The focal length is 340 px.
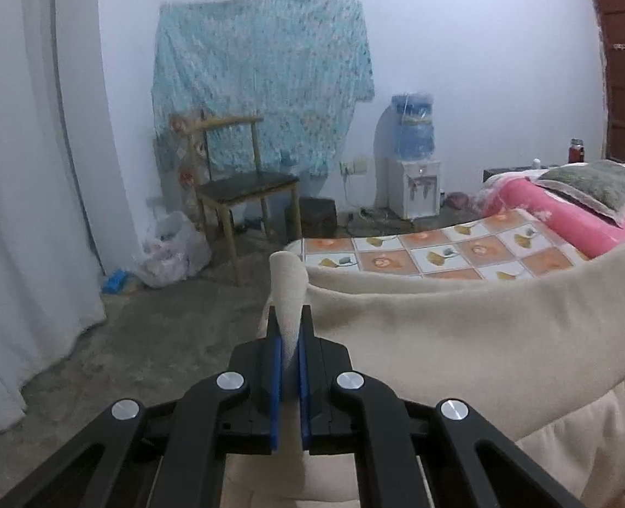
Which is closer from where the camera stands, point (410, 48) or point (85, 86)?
point (85, 86)

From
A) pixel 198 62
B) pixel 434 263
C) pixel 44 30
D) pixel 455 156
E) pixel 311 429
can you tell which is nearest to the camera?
pixel 311 429

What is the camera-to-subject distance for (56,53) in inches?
41.99

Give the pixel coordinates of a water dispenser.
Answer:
(413, 175)

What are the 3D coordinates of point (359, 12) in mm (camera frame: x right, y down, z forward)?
(309, -1437, 1625)

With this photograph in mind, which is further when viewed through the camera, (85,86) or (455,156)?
(455,156)

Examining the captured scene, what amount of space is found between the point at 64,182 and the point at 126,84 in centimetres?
60.7

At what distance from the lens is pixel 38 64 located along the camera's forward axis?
94.1cm

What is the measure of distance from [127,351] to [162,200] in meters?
1.082

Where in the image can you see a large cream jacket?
(479, 345)

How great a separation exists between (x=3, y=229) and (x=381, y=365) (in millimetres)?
1283

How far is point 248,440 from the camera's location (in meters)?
0.063

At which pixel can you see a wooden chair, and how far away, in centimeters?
[244,191], 136.6 centimeters

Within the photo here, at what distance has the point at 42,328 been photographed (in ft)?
3.113

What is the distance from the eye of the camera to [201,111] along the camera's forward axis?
65.85 inches

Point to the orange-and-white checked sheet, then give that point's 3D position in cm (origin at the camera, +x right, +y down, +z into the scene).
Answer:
(451, 252), at (26.6, -0.1, 60.3)

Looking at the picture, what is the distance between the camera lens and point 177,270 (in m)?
1.479

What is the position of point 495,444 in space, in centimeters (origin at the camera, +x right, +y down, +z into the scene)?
(3.9, 4.1, 5.5)

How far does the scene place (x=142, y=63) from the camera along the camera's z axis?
1.521 meters

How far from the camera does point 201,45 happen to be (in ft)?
5.367

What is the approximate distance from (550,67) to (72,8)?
3.098 m

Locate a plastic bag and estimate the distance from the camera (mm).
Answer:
(173, 252), 1499 mm
